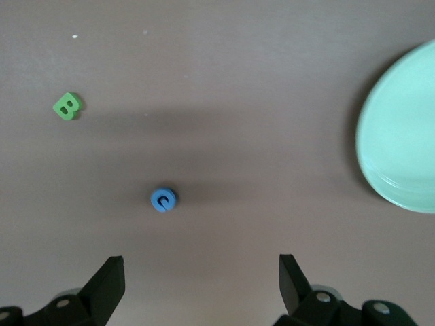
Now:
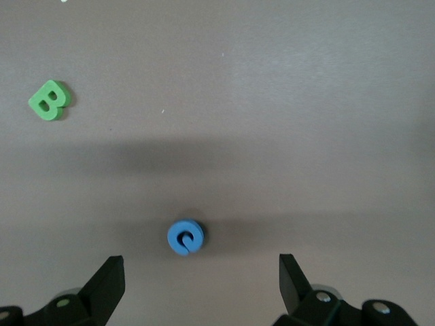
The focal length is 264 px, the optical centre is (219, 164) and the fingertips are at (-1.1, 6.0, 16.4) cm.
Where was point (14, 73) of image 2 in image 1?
[42, 88]
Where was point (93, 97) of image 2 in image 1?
[98, 104]
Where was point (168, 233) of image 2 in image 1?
[151, 197]
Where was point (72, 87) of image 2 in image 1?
[83, 96]
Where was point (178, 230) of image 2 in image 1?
[158, 195]
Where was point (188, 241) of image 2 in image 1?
[165, 203]
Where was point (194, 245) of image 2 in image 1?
[169, 205]
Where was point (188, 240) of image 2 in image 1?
[165, 202]
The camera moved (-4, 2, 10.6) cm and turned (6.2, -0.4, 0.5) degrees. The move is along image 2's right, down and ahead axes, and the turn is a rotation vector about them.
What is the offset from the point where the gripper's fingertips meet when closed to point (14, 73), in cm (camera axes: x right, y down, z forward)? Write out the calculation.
Same point in image 1: (42, 88)
Lens distortion: small
With the camera's turn undone = (42, 88) rotated by (-6.2, 0.4, -0.5) degrees = (48, 120)
Shift in y = 120 - 73 = 47 px
Pixels from centre = 120 - 164 = -44 px
Depth = (focal length × move down - pixels from centre × move ahead) / shift = (264 × 2 - (-44) × 10.6) / 47 = (528 - (-466.4)) / 47 = 994.4 / 47 = 21.2 cm
Right of the camera ≈ -16.7 cm
Down from the camera ≈ -7.3 cm
From the fingertips = (right, down, depth) - fingertips = (-16.7, -7.3, 21.2) - (-1.1, 6.0, 16.4) = (-15.6, -13.3, 4.8) cm
Between the fingers? no
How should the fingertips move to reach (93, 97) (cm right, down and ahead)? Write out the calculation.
Same point in image 1: (98, 104)
Lens distortion: small
With the camera's turn undone = (98, 104) rotated by (-6.2, 0.4, -0.5) degrees = (102, 135)
Shift in y = 135 - 97 = 38 px
Pixels from centre = 135 - 164 = -29 px
Depth = (focal length × move down - pixels from centre × move ahead) / shift = (264 × 2 - (-29) × 10.6) / 38 = (528 - (-307.4)) / 38 = 835.4 / 38 = 22.0 cm
Right of the camera = (x - centre x) × depth / focal length = (93 - 219) × 22.0 / 264 = -10.5 cm
Down from the camera = (y - centre y) × depth / focal length = (97 - 164) × 22.0 / 264 = -5.6 cm
From the fingertips = (right, down, depth) - fingertips = (-10.5, -5.6, 22.0) - (-1.1, 6.0, 16.4) = (-9.4, -11.6, 5.6) cm
Between the fingers? no
